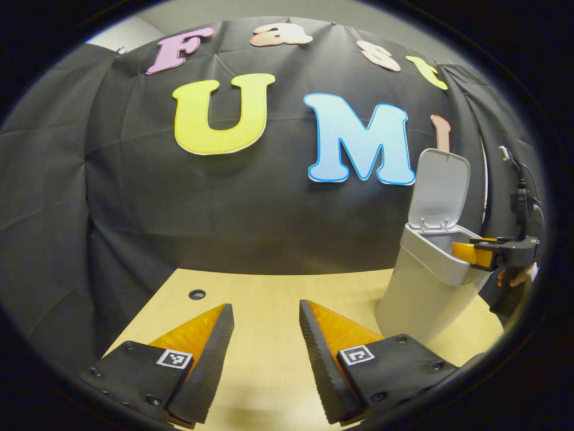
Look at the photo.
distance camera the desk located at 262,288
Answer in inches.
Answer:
21.4
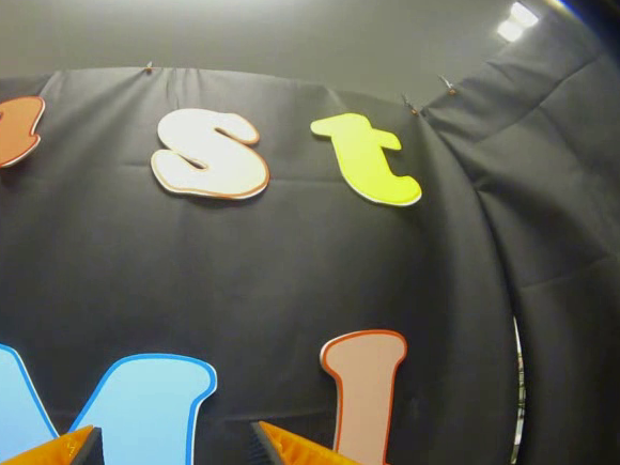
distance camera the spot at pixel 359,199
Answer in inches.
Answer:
22.3
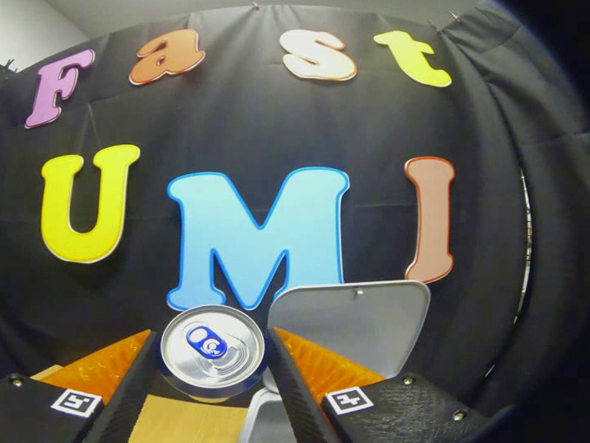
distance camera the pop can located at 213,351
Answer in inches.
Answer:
4.5
